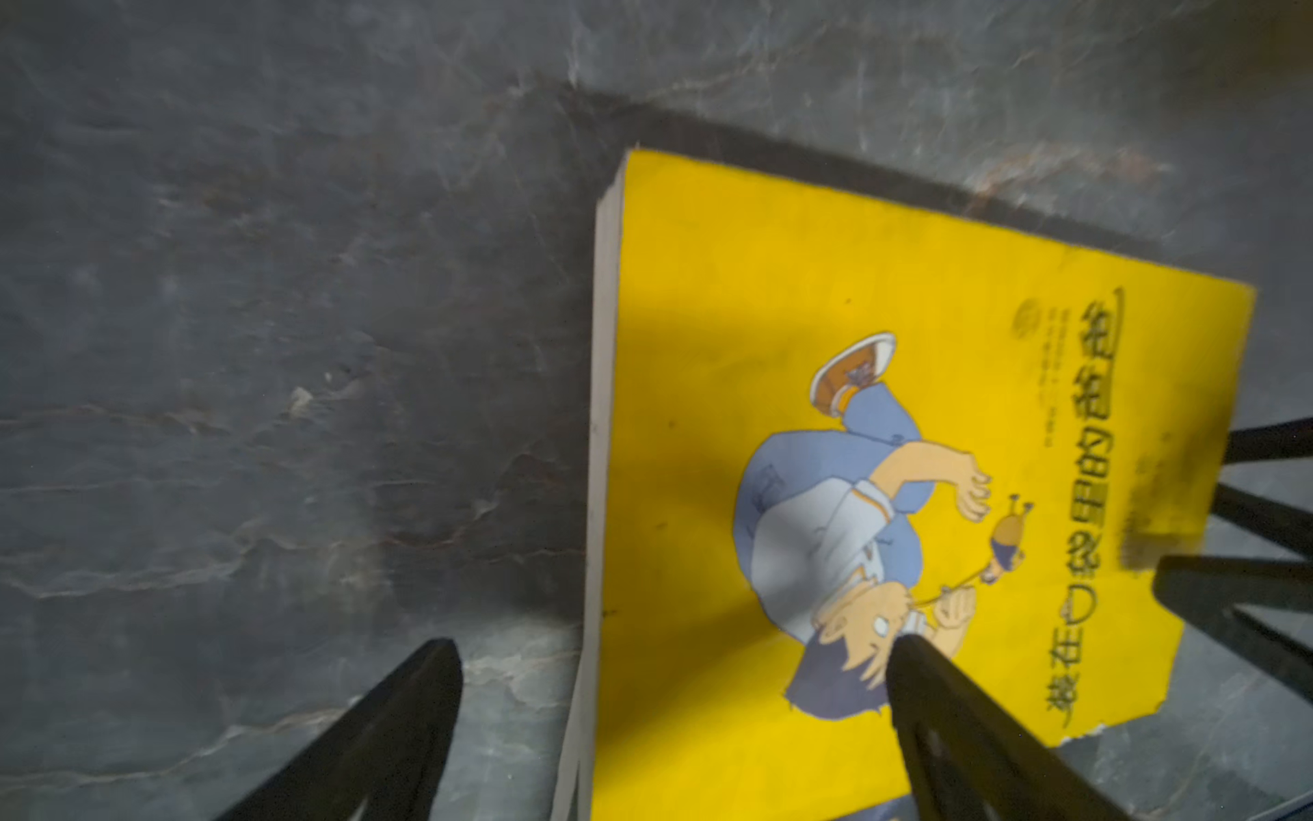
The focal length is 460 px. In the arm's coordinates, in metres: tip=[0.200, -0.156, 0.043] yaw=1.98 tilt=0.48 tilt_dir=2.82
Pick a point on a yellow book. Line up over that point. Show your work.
Yellow book: pixel (905, 403)
Where the gripper would land: (658, 666)
Offset right in the image ≈ 0.060 m
Offset up in the image ≈ 0.048 m
Image right, in the arm's axes = (cos(yaw), sin(yaw)) = (cos(1.98), sin(1.98)) = (-0.398, 0.917)
Image up, in the arm's axes = (-sin(yaw), cos(yaw)) = (-0.917, -0.398)
Move = offset right × image right + offset up × image up = 0.060 × (-0.398, 0.917) + 0.048 × (-0.917, -0.398) = (-0.068, 0.036) m
New position = tip + move = (0.200, -0.156) + (-0.068, 0.036) = (0.132, -0.120) m
Length of the move = √((-0.068)² + 0.036²) = 0.077 m
Lined up already (within 0.02 m)? 0.077 ≥ 0.02, so no
